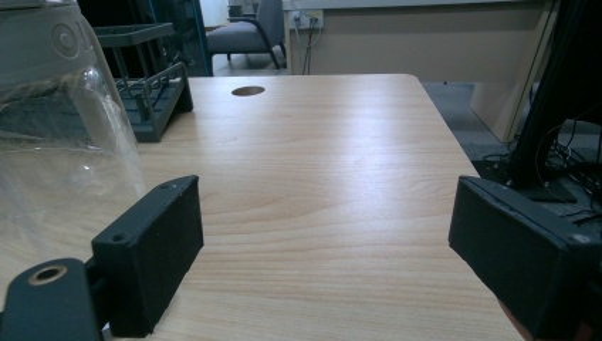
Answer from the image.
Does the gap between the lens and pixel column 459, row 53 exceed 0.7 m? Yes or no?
Yes
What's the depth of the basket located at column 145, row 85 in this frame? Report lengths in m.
0.296 m
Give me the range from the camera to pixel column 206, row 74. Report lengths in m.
1.995 m
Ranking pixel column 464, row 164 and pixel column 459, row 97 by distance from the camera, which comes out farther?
Pixel column 459, row 97
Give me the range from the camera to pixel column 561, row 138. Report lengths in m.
1.479 m
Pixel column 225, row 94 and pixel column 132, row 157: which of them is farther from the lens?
Pixel column 225, row 94
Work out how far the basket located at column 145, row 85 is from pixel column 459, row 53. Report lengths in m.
1.570 m
